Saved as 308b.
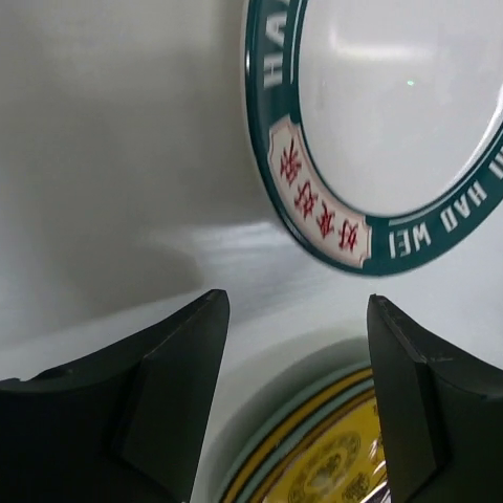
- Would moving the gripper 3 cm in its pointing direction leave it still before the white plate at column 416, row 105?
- yes
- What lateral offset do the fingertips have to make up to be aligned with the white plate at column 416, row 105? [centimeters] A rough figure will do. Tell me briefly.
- For the white plate at column 416, row 105: 5 cm right.
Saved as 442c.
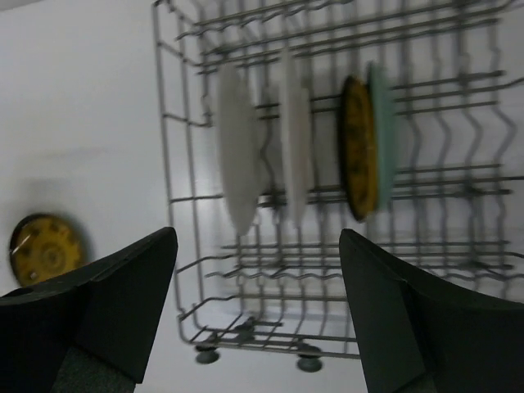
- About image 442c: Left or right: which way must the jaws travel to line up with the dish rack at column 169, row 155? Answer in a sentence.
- I'd say left.
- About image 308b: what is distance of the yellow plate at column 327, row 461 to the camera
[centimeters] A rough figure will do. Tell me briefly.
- Maybe 24 cm.
